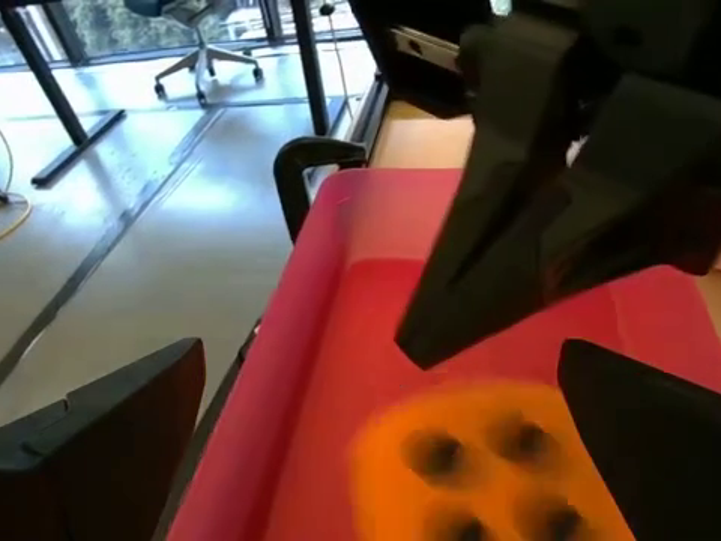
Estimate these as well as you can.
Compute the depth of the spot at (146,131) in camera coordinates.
2.55 metres.
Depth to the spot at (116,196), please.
2.14 metres.
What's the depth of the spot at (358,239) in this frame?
0.34 metres.
